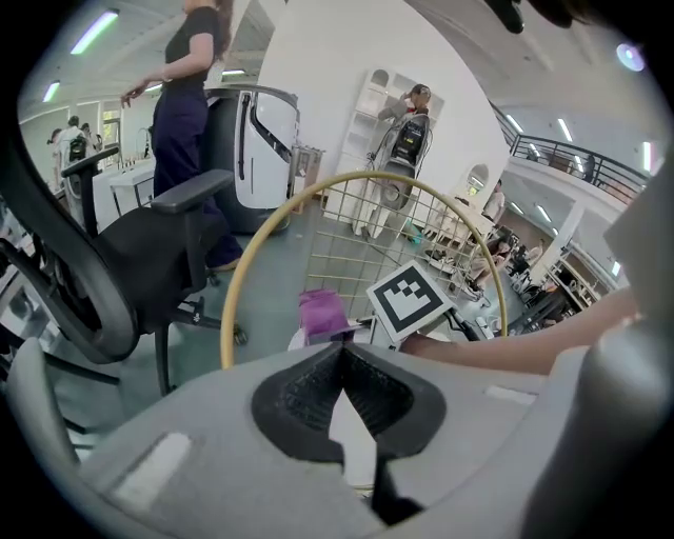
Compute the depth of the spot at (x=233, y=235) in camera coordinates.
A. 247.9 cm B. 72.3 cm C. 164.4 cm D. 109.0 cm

D.

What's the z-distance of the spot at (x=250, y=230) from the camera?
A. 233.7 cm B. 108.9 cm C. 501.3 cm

B.

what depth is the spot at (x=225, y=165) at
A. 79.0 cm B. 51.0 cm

A.

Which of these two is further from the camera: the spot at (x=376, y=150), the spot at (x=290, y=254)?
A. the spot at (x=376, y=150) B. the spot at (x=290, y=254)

A.

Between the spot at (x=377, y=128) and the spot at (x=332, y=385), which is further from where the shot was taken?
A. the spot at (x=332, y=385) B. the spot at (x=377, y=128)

B.

